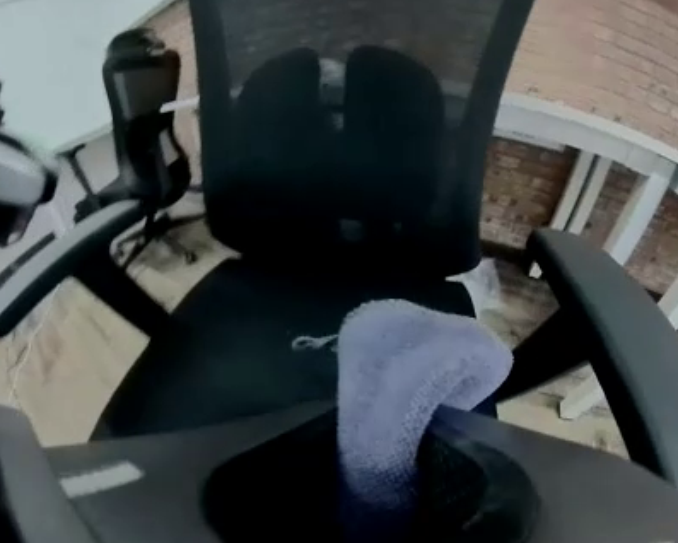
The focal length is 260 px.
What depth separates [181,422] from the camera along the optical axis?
273mm

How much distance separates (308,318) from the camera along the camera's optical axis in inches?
15.23

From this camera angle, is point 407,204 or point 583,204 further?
point 583,204

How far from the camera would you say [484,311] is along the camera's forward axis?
0.942 meters

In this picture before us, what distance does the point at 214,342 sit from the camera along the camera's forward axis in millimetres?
365

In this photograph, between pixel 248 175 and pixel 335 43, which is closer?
pixel 335 43

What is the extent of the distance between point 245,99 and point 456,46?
11.91 inches

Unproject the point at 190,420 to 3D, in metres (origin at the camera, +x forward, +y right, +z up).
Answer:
(0.275, -0.188, -0.180)

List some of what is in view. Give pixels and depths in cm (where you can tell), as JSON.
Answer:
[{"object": "blue-grey cloth", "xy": [400, 378]}, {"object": "seat", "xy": [255, 337], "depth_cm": 36.8}]

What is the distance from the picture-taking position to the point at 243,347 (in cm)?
35.5

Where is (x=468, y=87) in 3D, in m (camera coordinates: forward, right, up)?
(0.260, 0.155, 0.236)

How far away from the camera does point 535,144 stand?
78.2 cm

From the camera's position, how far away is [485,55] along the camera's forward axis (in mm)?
234

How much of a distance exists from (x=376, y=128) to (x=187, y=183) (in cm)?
128.3

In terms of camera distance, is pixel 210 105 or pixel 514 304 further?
pixel 514 304

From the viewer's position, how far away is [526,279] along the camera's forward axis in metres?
1.054

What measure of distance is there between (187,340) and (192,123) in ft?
6.307

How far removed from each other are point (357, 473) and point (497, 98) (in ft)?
1.289
